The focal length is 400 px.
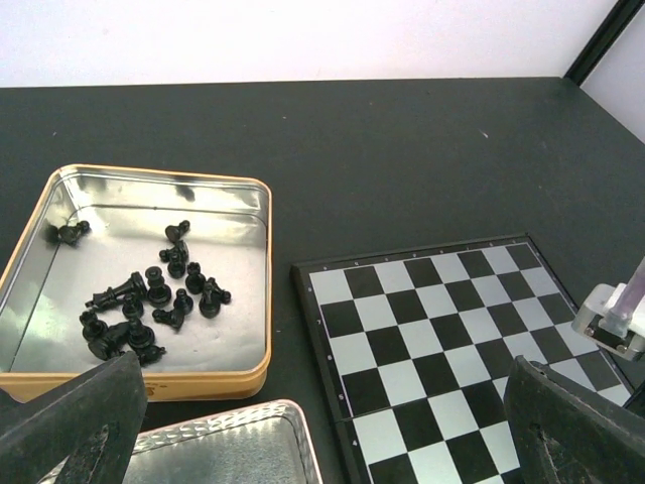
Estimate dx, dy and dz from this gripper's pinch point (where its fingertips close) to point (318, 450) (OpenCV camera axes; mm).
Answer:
(-4, 117, 192)

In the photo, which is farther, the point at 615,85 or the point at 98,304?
the point at 615,85

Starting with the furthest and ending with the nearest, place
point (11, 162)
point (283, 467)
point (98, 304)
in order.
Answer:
1. point (11, 162)
2. point (98, 304)
3. point (283, 467)

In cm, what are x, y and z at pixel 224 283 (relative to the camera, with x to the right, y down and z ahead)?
(-8.9, 3.5, 35.5)

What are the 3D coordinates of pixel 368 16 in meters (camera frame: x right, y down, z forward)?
(0.063, -0.324, 0.558)

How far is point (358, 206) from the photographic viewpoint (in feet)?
1.455

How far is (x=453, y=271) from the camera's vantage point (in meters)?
0.393

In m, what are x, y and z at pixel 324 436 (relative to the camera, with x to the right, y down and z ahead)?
(0.000, 0.142, 0.293)

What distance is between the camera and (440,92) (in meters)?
0.636

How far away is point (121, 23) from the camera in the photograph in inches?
18.17

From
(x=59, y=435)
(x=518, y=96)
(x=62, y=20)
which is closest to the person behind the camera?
(x=59, y=435)

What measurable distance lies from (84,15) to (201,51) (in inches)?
5.23

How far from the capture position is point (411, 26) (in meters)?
0.593

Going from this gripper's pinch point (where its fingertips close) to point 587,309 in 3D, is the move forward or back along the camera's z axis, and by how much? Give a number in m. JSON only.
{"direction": "forward", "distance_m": 0.156}

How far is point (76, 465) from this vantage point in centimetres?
7.9

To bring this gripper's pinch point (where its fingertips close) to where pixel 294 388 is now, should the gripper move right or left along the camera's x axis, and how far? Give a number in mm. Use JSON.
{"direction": "left", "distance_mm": 24}

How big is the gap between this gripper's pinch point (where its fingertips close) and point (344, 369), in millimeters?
228

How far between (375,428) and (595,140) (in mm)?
613

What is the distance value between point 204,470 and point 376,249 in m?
0.247

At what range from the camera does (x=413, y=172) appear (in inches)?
19.53

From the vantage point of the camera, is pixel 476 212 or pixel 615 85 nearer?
pixel 476 212

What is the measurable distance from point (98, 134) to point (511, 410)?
484 mm

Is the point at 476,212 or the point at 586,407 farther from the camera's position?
the point at 476,212

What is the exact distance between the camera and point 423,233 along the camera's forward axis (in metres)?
0.437

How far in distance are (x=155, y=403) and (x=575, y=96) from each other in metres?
0.830

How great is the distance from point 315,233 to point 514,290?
0.207 meters

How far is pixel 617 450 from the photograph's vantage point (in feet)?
0.198
